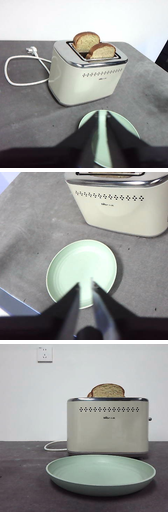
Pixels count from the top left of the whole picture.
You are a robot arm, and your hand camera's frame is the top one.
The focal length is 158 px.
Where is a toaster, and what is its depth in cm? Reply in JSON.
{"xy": [85, 75], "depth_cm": 46.7}
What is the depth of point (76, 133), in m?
0.093
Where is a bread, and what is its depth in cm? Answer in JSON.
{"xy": [101, 52], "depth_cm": 48.4}
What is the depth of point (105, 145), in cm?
47.5
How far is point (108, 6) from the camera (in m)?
0.967
